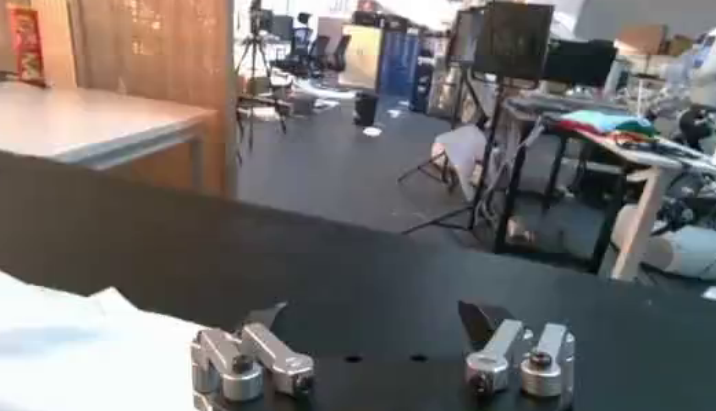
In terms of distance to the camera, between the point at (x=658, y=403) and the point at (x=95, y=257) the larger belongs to the point at (x=95, y=257).
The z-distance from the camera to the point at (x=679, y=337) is 0.47 m.
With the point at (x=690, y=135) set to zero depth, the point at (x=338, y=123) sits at 3.20 m.
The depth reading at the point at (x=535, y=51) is 2.11 m.
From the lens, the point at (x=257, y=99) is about 5.23 m away.
